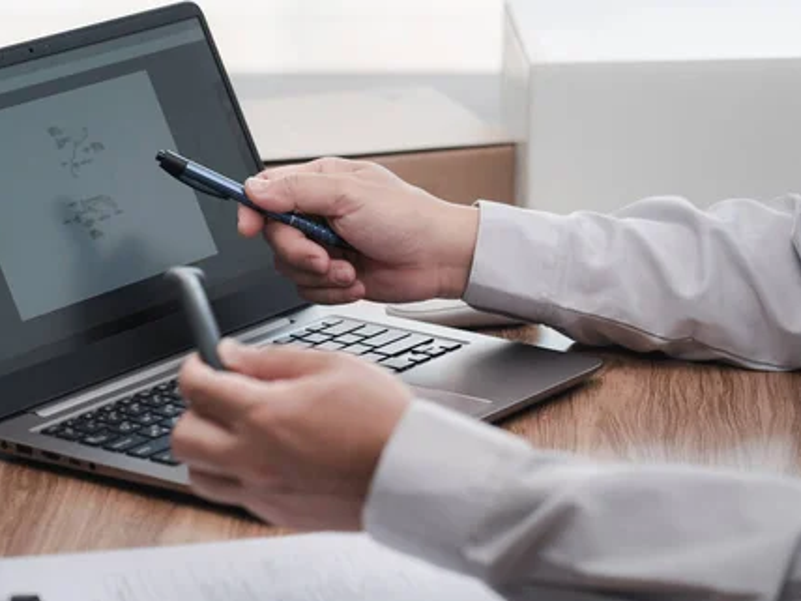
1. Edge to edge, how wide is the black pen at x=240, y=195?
0.01 metres
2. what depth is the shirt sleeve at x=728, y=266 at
1.47 metres
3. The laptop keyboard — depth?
1.33 metres
